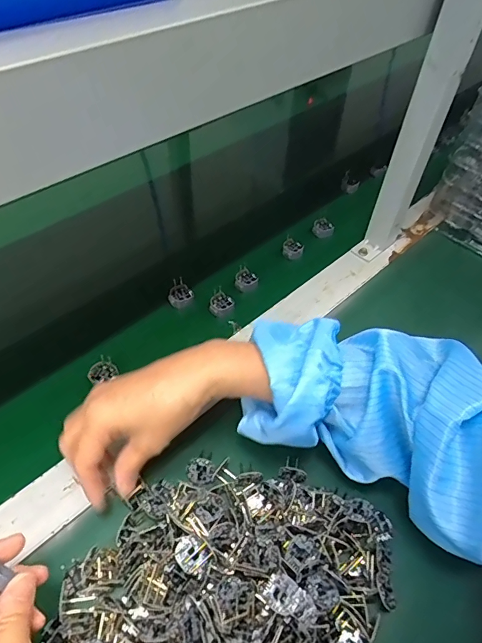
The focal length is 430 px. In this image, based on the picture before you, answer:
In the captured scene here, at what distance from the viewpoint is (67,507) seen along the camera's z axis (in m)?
0.359

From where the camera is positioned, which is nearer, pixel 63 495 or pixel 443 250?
pixel 63 495

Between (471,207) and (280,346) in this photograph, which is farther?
(471,207)

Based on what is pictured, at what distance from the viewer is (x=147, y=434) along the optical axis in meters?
0.315

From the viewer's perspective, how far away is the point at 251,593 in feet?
0.992

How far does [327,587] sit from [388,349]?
0.592 feet

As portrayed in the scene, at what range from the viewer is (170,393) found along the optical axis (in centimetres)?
31.1

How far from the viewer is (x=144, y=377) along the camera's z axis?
1.046 feet

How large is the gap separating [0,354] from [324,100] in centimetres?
89.4

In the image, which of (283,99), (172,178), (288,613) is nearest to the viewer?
(288,613)

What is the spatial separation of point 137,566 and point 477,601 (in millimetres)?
256

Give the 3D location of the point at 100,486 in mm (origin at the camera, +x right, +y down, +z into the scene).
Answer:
(-108, 126, 333)

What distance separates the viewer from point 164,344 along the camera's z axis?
2.064 ft

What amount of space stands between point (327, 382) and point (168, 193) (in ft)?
2.150

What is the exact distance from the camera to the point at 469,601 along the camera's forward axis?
0.327m

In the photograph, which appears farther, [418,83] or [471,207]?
[471,207]

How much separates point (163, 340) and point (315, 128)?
2.230ft

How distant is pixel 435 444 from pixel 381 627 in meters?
0.143

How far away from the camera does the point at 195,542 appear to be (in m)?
0.327

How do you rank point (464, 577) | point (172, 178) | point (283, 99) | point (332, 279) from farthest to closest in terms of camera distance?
point (283, 99)
point (172, 178)
point (332, 279)
point (464, 577)

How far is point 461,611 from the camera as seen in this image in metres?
0.325

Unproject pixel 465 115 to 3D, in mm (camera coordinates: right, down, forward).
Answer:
(255, -234, 494)

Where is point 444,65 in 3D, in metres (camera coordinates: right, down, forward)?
(0.184, -0.233, 0.394)
